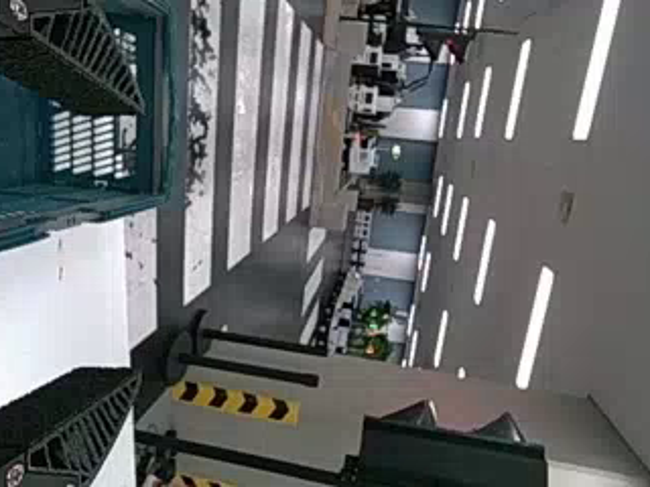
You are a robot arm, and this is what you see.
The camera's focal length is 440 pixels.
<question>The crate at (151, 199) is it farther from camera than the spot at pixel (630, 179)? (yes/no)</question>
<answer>no</answer>
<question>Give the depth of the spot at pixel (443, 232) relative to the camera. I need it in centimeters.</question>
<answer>roughly 1061.6 centimeters</answer>
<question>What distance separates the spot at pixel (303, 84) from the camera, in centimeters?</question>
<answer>roughly 503.8 centimeters</answer>
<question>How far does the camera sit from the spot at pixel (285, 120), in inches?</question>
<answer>roughly 177.8 inches</answer>
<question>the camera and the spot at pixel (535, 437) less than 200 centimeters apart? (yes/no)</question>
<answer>no</answer>
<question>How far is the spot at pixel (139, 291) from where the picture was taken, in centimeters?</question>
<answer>roughly 215.3 centimeters</answer>
